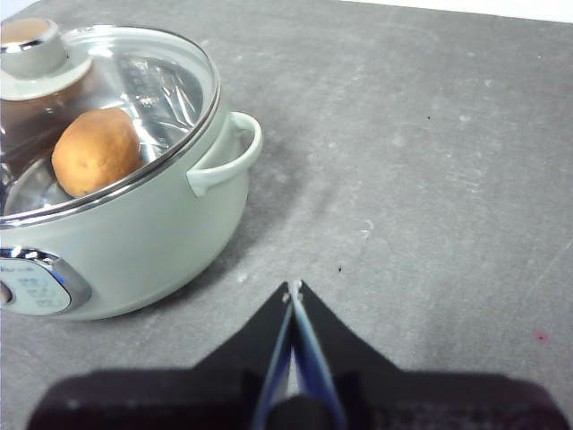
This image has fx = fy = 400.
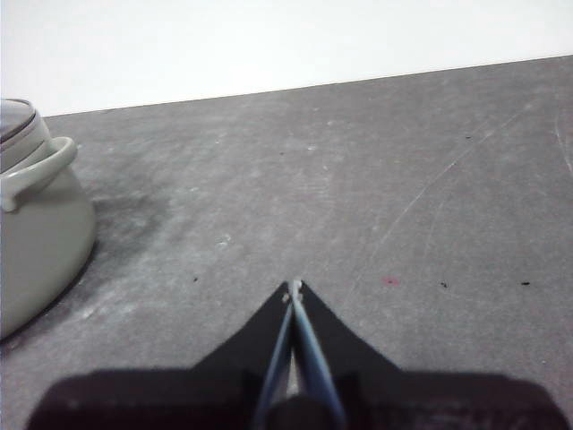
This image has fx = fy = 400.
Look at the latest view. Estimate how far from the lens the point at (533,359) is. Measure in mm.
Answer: 228
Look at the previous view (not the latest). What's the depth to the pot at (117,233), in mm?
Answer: 259
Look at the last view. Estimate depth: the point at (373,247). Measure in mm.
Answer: 332
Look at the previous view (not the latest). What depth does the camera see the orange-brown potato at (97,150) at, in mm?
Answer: 325
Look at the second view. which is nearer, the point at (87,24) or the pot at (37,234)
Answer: pot at (37,234)
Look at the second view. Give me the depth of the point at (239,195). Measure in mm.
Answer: 443
